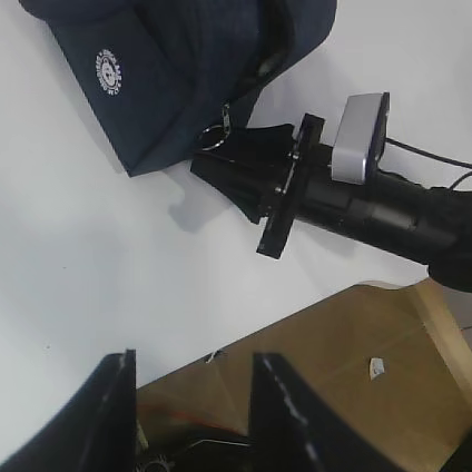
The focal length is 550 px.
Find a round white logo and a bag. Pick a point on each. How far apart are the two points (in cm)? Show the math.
Round white logo: pixel (107, 61), depth: about 41.7 cm
Bag: pixel (158, 66), depth: about 37.8 cm
Offset in the image plane: about 4.4 cm
Depth offset = 41.7 - 37.8 = 3.9 cm
Total distance = sqrt(offset in the image plane^2 + depth offset^2) = sqrt(4.4^2 + 3.9^2) = 5.9 cm
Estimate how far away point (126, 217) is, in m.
0.483
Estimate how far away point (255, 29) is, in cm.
36.4
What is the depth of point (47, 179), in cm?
47.0
